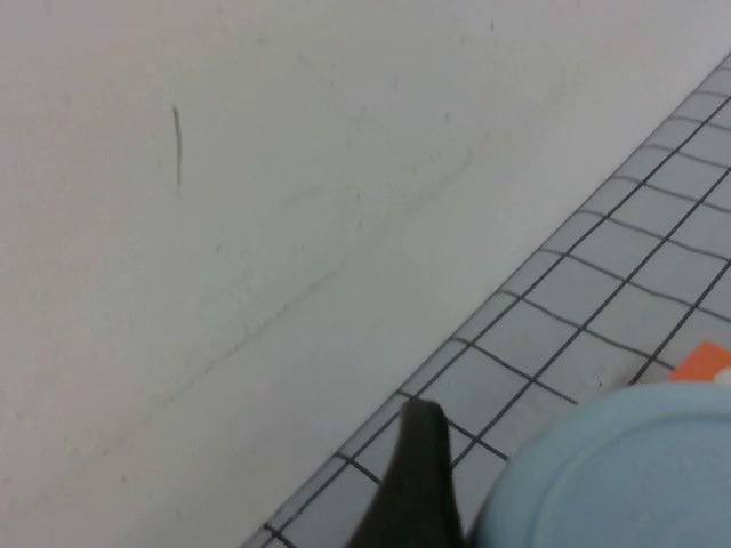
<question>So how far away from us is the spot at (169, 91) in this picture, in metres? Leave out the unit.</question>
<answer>0.274</answer>
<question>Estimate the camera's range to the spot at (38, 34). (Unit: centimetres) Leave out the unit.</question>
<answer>23.2</answer>
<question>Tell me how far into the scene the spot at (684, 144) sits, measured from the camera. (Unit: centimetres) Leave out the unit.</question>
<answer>68.4</answer>
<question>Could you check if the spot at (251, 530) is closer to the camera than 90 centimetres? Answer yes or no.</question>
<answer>Yes.</answer>
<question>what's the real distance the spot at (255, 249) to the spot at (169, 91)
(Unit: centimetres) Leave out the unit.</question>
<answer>8.8</answer>
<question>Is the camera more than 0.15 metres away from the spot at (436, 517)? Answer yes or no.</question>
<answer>No.</answer>
